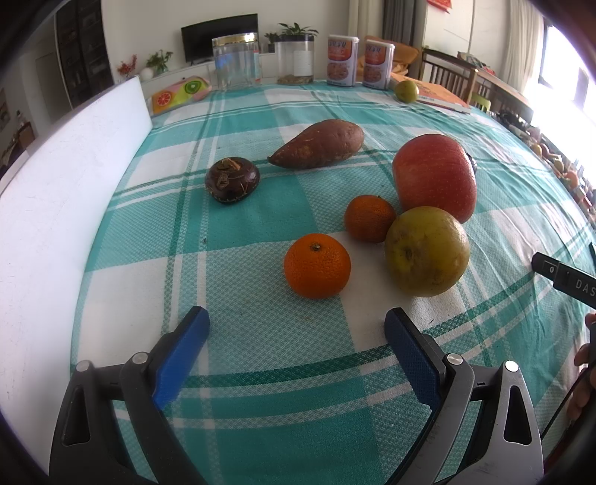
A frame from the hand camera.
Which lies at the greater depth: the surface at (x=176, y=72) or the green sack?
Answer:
not in view
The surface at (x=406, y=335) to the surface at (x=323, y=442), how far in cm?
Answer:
6.2
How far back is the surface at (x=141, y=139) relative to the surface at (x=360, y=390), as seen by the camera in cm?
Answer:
16.2
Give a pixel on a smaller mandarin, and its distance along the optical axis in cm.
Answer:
(x=368, y=218), 12.8 cm
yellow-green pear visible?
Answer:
yes
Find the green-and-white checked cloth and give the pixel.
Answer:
(x=261, y=208)
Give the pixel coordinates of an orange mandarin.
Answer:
(x=317, y=266)
